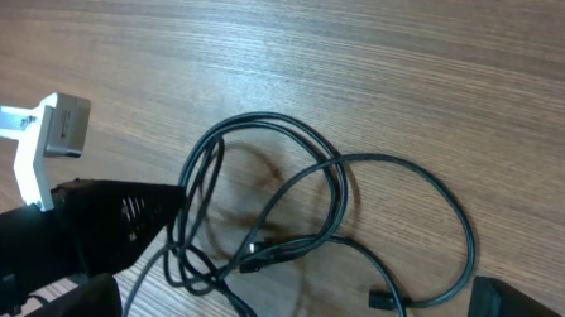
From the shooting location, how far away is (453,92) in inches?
12.61

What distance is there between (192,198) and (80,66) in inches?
9.25

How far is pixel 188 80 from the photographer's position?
1.434 ft

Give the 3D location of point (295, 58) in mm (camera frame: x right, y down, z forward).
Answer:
(12, -94, 382)

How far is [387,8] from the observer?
34.4 centimetres

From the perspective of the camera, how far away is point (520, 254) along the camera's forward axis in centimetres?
29.9

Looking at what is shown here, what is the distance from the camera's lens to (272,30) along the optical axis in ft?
1.29

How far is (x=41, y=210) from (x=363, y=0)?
11.67 inches

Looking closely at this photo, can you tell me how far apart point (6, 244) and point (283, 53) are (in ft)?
0.86

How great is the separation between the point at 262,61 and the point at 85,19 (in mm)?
261

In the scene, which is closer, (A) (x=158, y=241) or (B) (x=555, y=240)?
(B) (x=555, y=240)

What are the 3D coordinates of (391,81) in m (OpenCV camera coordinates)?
(0.093, -0.066, 0.342)

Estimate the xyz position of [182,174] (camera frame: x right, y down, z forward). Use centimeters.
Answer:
(-10.3, 1.7, 43.3)

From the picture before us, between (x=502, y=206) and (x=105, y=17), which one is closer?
(x=502, y=206)

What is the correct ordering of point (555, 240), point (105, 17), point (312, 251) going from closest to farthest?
point (555, 240) < point (312, 251) < point (105, 17)

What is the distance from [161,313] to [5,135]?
0.25m

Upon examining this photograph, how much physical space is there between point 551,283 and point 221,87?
13.00 inches

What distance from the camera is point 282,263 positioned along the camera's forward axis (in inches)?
15.17

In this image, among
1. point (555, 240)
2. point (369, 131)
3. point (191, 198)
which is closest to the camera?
point (555, 240)

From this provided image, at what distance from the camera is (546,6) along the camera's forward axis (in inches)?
11.46

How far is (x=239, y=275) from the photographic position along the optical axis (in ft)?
1.33

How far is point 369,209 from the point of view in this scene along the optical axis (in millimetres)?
349

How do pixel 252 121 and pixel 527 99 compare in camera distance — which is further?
pixel 252 121
